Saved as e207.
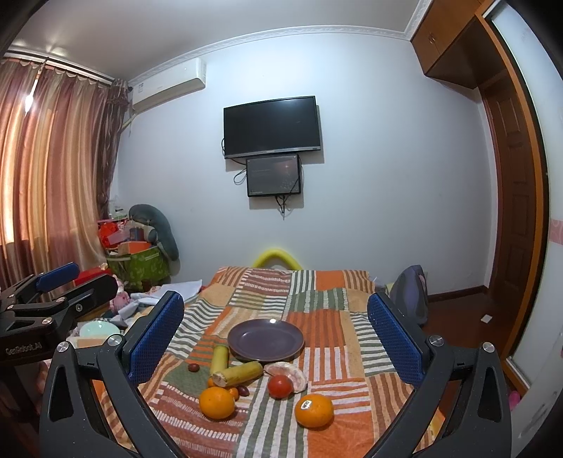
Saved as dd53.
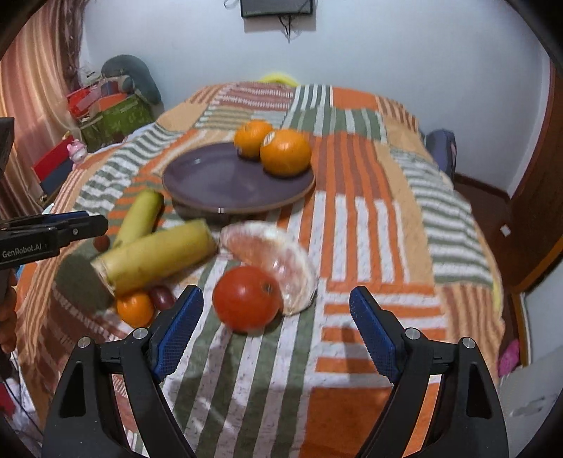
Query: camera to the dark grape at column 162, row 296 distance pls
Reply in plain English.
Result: 15.6 cm from the camera.
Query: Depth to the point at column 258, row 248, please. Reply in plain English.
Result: About 19.0 cm from the camera.
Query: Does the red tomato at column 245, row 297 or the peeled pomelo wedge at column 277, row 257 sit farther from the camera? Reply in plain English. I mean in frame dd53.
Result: That would be the peeled pomelo wedge.
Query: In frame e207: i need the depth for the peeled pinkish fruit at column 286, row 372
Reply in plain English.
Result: The camera is 38.7 cm from the peeled pinkish fruit at column 286, row 372.
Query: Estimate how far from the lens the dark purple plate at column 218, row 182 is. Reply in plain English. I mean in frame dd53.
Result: 26.7 cm.
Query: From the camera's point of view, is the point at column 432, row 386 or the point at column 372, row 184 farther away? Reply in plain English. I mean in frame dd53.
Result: The point at column 372, row 184 is farther.
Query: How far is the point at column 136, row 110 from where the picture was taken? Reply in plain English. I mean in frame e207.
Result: Approximately 167.8 cm.
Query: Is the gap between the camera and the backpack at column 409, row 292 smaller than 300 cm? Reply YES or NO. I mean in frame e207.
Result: YES
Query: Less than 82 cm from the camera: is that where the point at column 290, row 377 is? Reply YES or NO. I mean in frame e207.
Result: YES
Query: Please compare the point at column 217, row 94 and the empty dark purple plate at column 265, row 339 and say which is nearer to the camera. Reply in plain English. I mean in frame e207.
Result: The empty dark purple plate at column 265, row 339, by the look of it.
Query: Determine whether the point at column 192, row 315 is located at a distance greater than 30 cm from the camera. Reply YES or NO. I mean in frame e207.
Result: YES
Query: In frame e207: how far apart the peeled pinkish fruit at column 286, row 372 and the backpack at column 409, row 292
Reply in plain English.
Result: My estimate is 131.0 cm.
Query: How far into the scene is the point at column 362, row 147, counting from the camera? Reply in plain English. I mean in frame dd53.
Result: 33.6 cm from the camera.
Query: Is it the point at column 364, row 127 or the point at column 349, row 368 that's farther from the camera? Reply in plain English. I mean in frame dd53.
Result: Probably the point at column 364, row 127.
